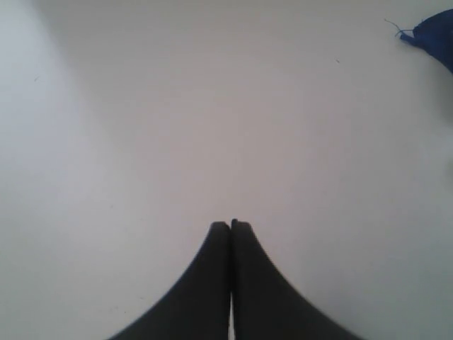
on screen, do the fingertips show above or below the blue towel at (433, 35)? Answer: below
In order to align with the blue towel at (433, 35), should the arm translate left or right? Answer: right
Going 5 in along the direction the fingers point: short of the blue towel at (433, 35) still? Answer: yes
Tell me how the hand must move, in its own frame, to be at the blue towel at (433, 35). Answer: right by 8.8 in, up by 2.3 in, forward by 11.8 in
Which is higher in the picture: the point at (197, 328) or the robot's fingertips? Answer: the robot's fingertips
